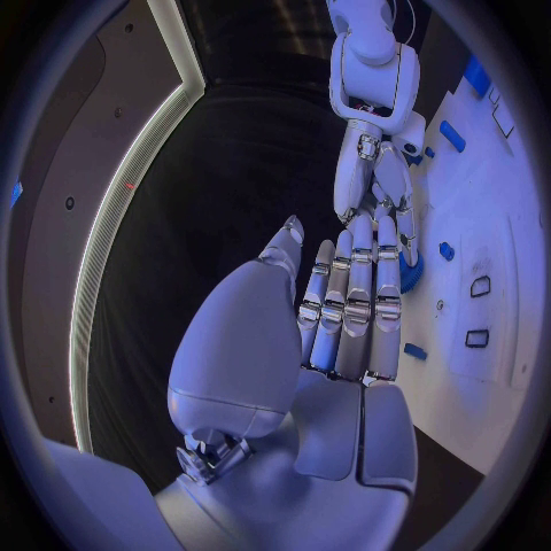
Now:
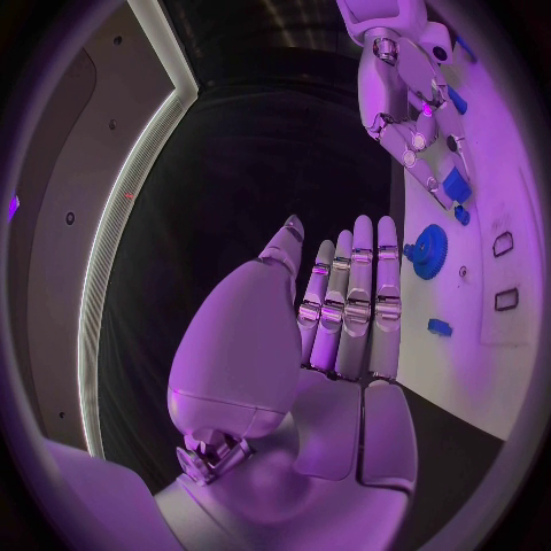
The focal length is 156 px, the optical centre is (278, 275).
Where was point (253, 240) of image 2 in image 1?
[250, 243]
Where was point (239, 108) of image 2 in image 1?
[244, 109]
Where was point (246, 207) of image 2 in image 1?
[245, 210]
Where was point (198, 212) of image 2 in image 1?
[197, 210]
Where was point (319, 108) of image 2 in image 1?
[323, 119]
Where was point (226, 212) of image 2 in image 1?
[225, 213]
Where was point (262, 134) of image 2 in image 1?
[265, 139]
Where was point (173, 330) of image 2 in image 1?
[167, 323]
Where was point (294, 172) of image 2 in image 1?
[294, 181]
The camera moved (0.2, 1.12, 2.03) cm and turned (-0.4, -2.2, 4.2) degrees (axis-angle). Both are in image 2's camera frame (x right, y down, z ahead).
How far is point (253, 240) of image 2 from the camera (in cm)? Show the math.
In image 1: (250, 243)
Lens distortion: too large to triangulate
Depth by eye ≈ 63.1 cm
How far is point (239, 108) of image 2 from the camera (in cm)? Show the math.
In image 1: (244, 109)
Lens distortion: too large to triangulate
Depth by eye ≈ 84.7 cm
